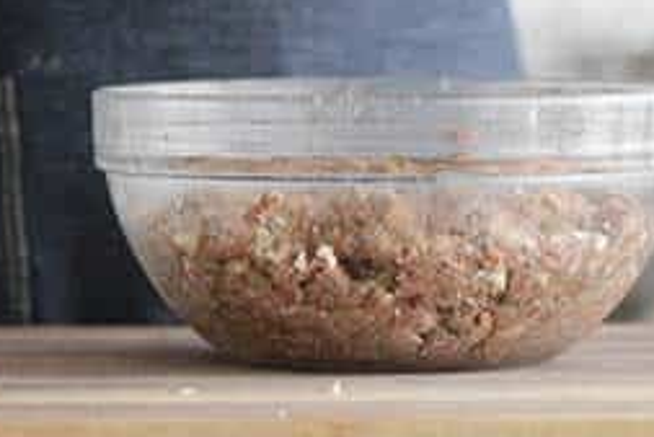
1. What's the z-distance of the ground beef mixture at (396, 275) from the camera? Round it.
It's about 178 cm away.
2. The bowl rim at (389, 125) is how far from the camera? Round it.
The camera is 179 cm from the bowl rim at (389, 125).
